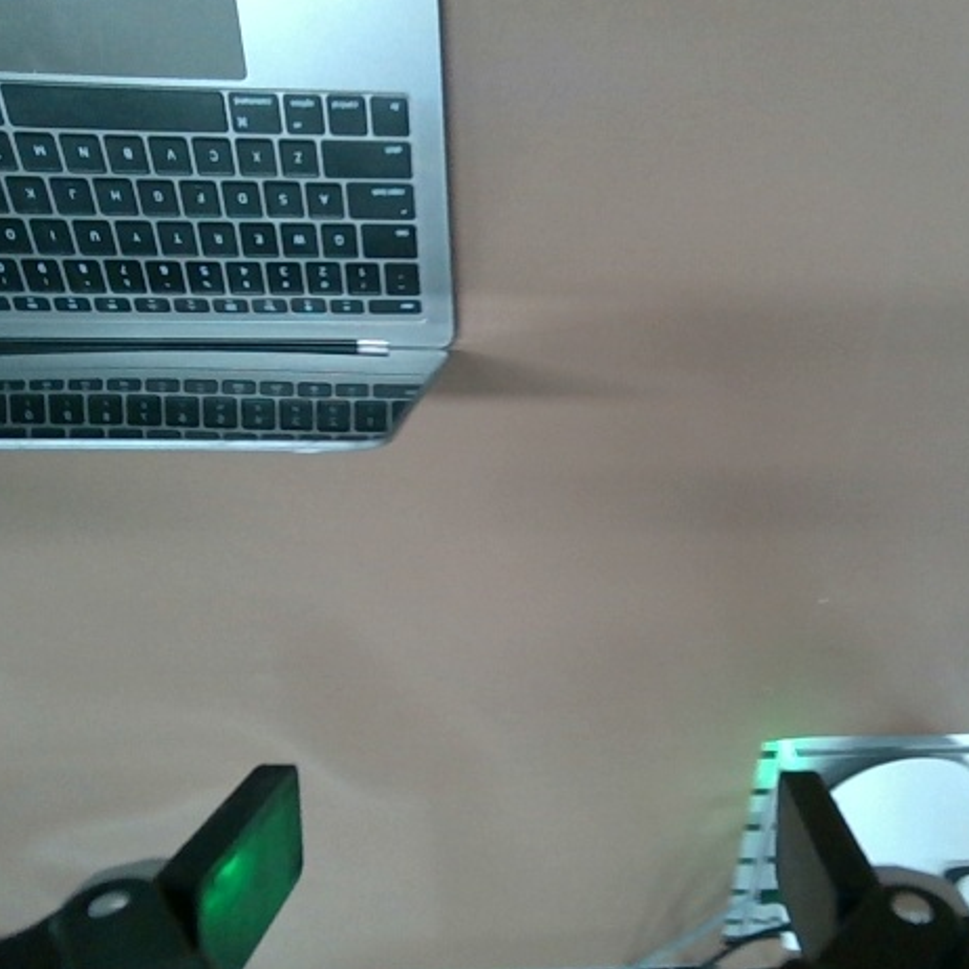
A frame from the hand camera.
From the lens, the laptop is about 14.8 inches away.
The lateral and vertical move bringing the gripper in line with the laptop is 7.1 inches to the left and 6.7 inches up.
